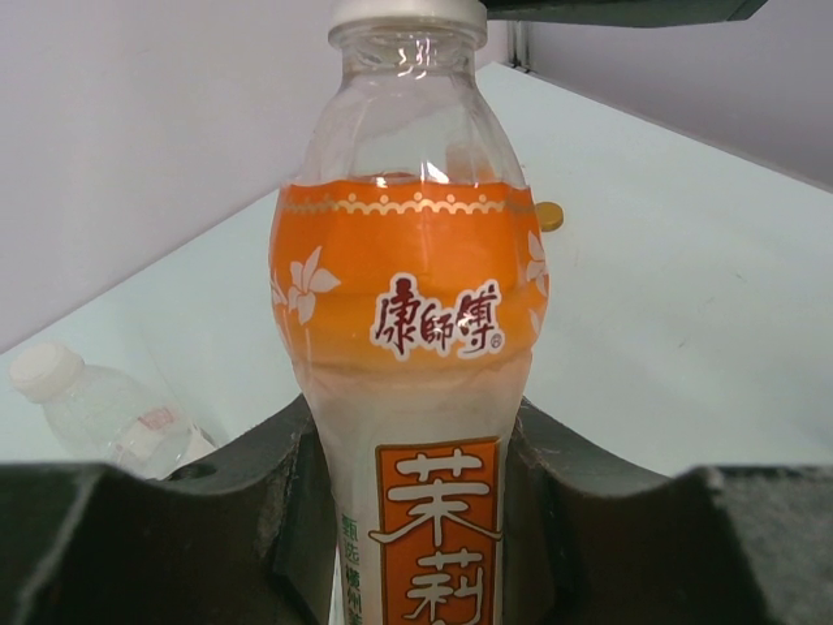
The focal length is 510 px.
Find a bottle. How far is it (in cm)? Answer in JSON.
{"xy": [409, 267], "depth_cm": 8.2}
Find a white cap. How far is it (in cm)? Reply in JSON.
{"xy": [47, 367], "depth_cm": 29.2}
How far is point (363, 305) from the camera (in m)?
0.08
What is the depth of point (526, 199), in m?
0.10
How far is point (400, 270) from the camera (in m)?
0.08
